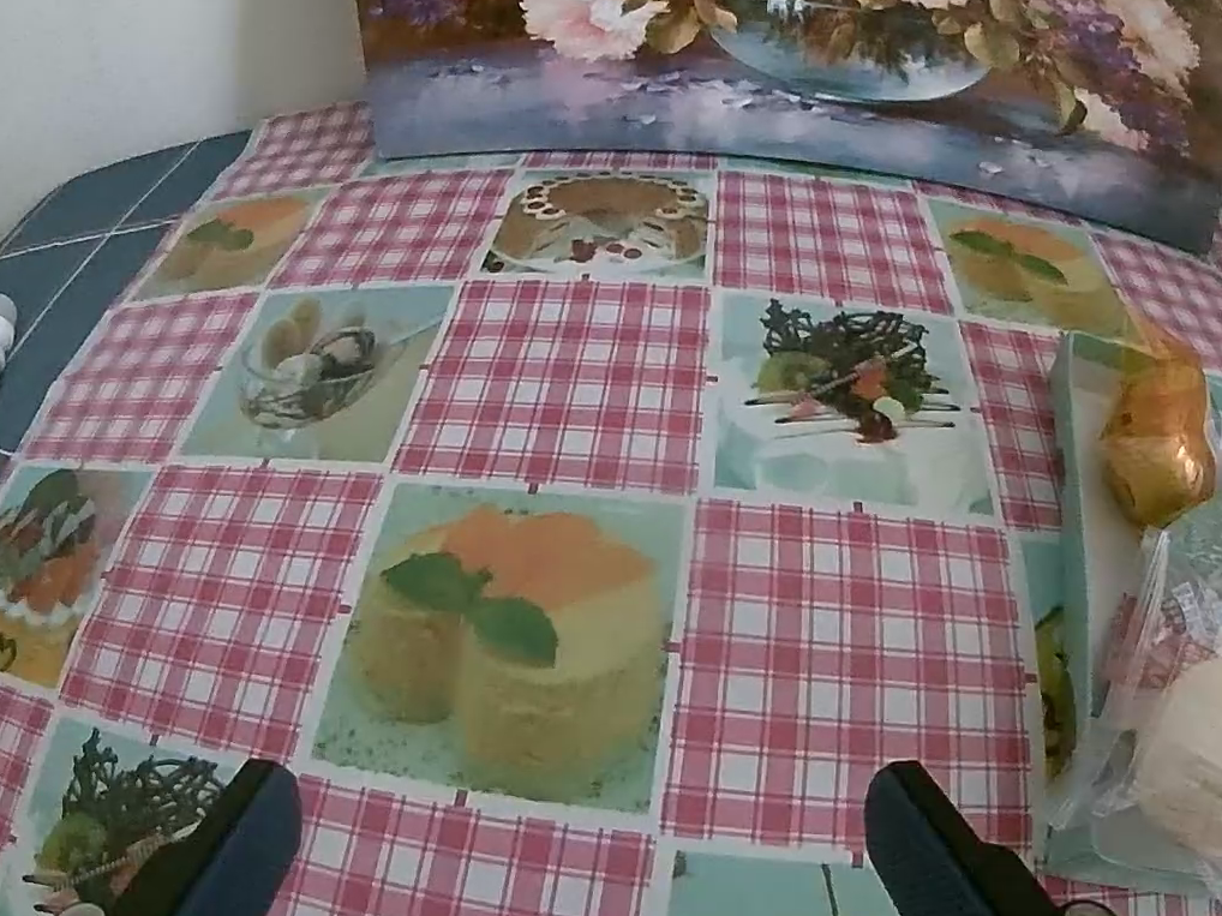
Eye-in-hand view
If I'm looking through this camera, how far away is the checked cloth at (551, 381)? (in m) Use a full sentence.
The checked cloth at (551, 381) has a depth from the camera of 0.310 meters.
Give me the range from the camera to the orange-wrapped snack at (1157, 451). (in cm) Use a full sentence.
The range from the camera to the orange-wrapped snack at (1157, 451) is 20.8 centimeters.
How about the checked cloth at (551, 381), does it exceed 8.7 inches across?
no
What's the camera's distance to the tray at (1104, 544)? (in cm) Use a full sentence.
Relative to the camera, the tray at (1104, 544) sits at a depth of 23.5 centimeters.
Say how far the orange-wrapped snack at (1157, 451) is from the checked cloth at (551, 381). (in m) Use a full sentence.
Taking depth into account, the orange-wrapped snack at (1157, 451) and the checked cloth at (551, 381) are 0.250 meters apart.
